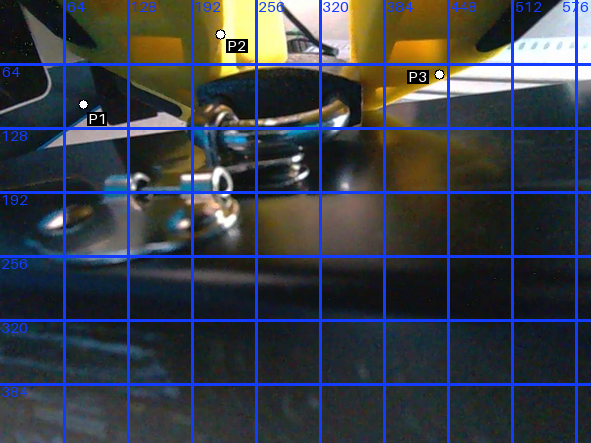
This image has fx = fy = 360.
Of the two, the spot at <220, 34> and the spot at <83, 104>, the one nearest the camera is the spot at <220, 34>.
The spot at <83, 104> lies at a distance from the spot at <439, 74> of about 70 centimeters.
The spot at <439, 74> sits 7 centimeters from the camera.
